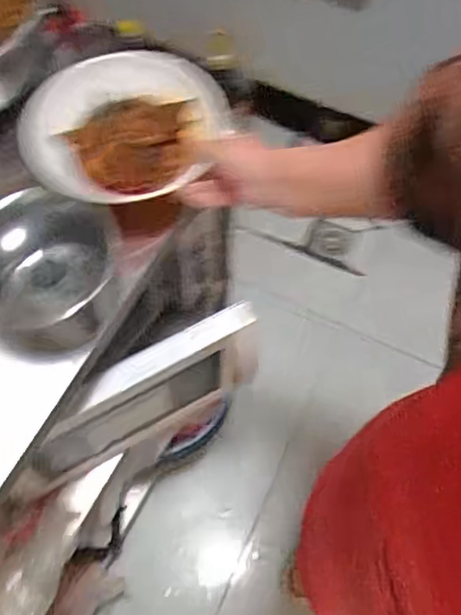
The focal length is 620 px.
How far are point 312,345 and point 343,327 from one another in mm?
99

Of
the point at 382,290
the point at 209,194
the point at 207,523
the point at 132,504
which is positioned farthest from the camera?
the point at 382,290

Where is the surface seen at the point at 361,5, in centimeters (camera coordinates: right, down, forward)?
(26.2, -60.5, 121.3)

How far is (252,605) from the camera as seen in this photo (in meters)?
1.29

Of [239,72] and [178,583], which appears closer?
[178,583]

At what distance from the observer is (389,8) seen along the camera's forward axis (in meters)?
1.23

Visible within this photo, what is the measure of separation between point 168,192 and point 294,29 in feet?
2.96

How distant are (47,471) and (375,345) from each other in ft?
2.77

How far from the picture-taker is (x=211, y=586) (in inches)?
50.73

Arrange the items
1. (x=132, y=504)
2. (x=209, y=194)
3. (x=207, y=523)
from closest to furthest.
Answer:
(x=209, y=194) < (x=132, y=504) < (x=207, y=523)

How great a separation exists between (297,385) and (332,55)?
0.74 m

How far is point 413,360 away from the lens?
1394 mm

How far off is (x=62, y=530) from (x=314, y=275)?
83.1 centimetres

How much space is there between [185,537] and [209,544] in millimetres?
54

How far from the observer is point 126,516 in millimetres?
1206

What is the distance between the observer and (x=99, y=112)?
643 millimetres

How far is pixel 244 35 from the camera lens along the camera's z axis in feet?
4.38

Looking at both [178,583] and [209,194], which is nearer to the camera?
[209,194]

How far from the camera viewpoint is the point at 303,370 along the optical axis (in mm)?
1350

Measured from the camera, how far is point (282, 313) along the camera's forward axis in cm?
141.4

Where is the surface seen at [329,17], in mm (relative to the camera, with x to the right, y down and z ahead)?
(206, -604, 1263)

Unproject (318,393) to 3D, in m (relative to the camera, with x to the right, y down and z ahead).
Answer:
(0.190, 0.185, 1.357)

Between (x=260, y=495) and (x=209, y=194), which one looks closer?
(x=209, y=194)
